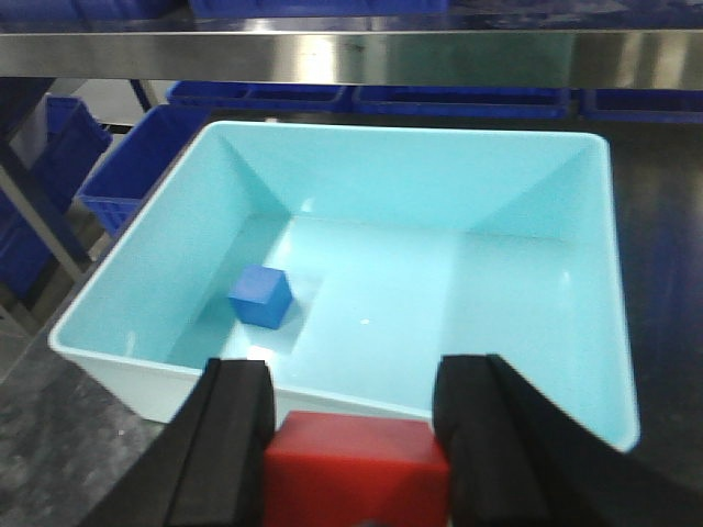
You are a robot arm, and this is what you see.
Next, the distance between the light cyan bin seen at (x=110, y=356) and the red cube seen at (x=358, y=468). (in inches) 10.0 inches
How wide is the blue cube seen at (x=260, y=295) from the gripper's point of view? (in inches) 2.1 inches
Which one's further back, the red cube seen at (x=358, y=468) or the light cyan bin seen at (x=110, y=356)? The light cyan bin
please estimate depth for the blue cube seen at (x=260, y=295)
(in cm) 40.8 centimetres
